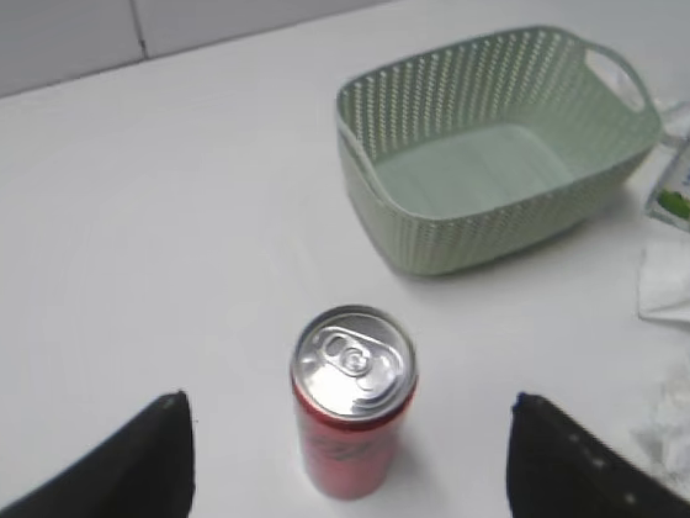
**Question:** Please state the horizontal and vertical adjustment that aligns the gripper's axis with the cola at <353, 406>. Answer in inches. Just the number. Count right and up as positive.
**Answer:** [0.1, -2.1]

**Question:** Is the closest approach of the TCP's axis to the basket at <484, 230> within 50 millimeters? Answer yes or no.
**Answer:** No

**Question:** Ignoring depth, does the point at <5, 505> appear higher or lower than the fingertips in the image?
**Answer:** Lower

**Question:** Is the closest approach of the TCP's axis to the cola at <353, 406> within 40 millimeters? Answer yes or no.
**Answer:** No

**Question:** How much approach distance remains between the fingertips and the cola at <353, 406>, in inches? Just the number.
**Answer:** 3.9

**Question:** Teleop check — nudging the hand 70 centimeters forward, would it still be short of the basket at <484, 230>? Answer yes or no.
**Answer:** No

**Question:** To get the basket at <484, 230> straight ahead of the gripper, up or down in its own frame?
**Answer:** down

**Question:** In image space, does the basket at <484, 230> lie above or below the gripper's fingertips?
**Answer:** Above

